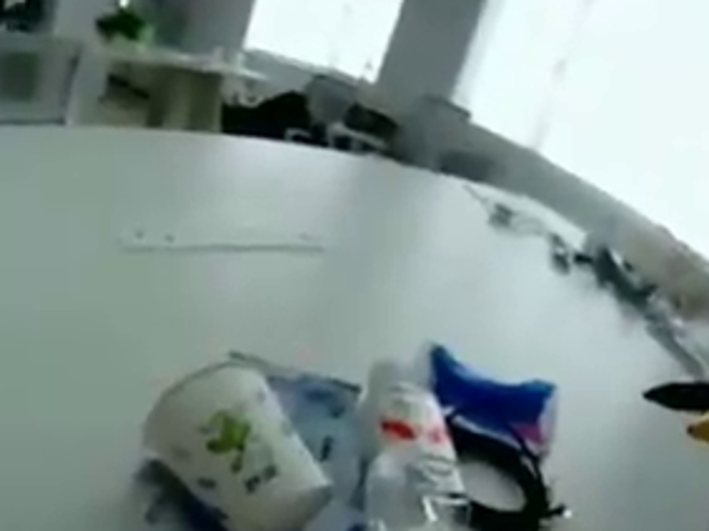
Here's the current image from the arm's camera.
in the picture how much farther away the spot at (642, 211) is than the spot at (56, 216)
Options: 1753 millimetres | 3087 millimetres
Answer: 1753 millimetres
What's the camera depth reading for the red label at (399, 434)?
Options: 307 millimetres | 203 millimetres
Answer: 307 millimetres
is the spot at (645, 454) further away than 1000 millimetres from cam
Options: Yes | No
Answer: No
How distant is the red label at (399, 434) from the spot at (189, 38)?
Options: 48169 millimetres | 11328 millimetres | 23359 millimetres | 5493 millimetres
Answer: 5493 millimetres
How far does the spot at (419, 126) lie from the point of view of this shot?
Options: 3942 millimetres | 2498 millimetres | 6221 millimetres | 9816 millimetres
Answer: 2498 millimetres
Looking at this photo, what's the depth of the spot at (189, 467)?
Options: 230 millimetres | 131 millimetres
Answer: 230 millimetres
